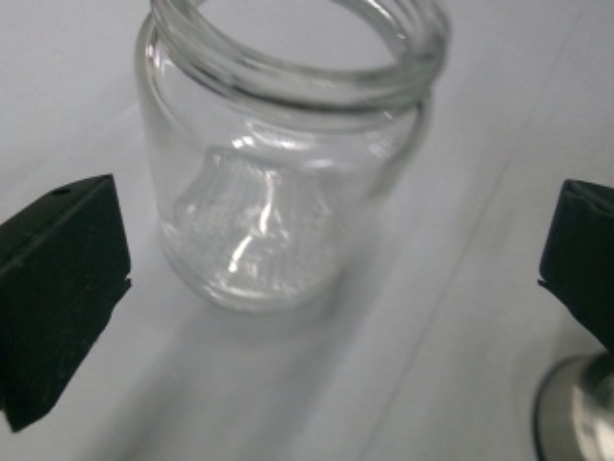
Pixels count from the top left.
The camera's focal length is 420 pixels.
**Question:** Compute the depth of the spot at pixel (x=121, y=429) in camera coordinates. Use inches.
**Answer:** Approximately 4.8in.

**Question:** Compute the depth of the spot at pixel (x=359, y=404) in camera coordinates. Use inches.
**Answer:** Approximately 5.5in.

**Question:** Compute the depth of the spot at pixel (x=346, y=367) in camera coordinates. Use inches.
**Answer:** Approximately 5.8in.

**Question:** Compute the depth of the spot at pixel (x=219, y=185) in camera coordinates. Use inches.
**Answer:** Approximately 6.9in.

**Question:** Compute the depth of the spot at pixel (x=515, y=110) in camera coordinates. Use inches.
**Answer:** Approximately 10.0in.

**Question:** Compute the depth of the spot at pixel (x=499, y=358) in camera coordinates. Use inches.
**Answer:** Approximately 6.4in.

